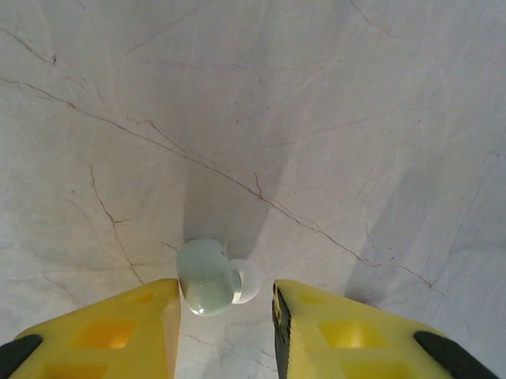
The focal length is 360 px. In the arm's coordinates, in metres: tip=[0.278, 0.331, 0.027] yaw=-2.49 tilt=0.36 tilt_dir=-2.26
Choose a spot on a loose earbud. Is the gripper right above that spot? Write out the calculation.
Loose earbud: pixel (206, 277)
Going straight down, the gripper lands at: (226, 297)
Gap right in the image ~ -0.005 m
Gap up in the image ~ 0.007 m
Image right, in the arm's axes = (cos(yaw), sin(yaw)) = (cos(-2.49), sin(-2.49)) = (-0.795, -0.606)
Image up, in the arm's axes = (-sin(yaw), cos(yaw)) = (0.606, -0.795)
Move = gap right * image right + gap up * image up = -0.005 * (-0.795, -0.606) + 0.007 * (0.606, -0.795) = (0.008, -0.003) m
Goal = tip + move = (0.278, 0.331) + (0.008, -0.003) = (0.286, 0.328) m
Distance to move = sqrt(0.008**2 + (-0.003)**2) = 0.009 m
Lined up (within 0.02 m)? 0.009 < 0.02, so yes
